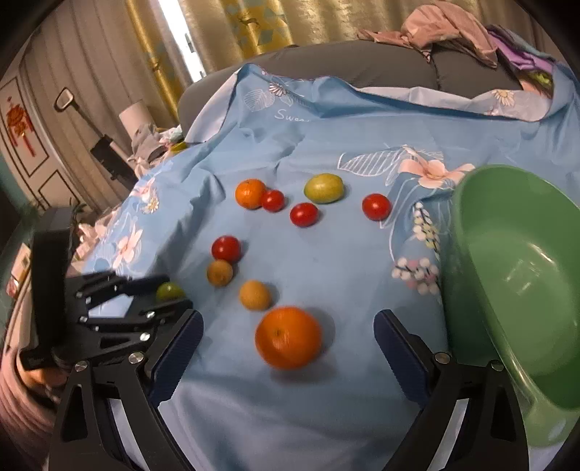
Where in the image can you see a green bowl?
(514, 275)

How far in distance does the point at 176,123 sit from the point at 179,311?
127.4cm

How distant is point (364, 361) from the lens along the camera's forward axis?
0.13 meters

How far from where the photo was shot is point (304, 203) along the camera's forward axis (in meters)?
0.23

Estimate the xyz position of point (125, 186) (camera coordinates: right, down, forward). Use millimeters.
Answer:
(-1035, -396, 1105)

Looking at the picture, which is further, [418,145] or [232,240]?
[418,145]

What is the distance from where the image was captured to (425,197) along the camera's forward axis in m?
0.18

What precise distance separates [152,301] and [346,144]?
0.35m

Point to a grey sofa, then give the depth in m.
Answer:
(362, 69), 0.374 m

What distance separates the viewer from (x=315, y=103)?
1.399 ft

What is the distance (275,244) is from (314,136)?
0.842 feet

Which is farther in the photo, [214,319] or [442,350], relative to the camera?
[214,319]

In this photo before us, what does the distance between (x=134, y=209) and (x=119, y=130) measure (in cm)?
122.1

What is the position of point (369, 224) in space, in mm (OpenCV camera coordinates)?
(83, -25, 217)

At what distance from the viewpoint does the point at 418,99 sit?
35.2 centimetres

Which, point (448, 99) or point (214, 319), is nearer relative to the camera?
point (214, 319)

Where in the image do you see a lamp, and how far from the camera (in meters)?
[133, 116], 0.771 meters

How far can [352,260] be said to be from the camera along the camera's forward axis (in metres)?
0.20

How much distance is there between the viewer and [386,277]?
16.8 cm

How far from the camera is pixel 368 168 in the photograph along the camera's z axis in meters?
0.25
